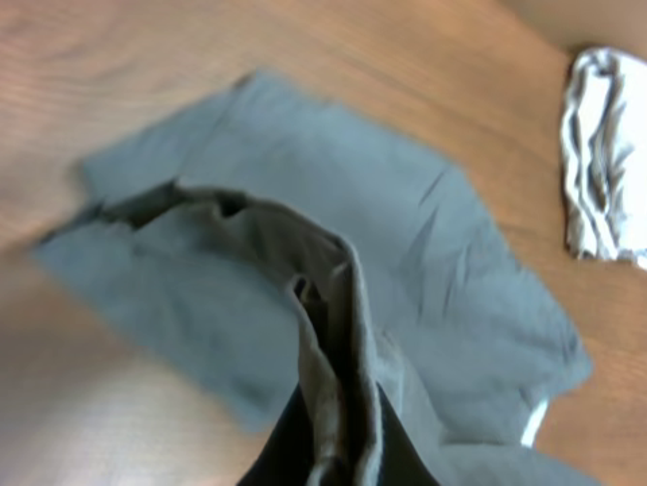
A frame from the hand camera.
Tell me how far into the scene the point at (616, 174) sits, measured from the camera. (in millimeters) 537 millimeters
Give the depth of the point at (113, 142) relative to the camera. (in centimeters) 31.3 centimeters
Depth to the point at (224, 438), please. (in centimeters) 34.1 centimeters
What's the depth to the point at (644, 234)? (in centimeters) 55.2 centimeters
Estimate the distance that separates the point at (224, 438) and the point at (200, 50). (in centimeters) 30.1 centimeters
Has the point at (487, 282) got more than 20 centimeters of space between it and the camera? Yep
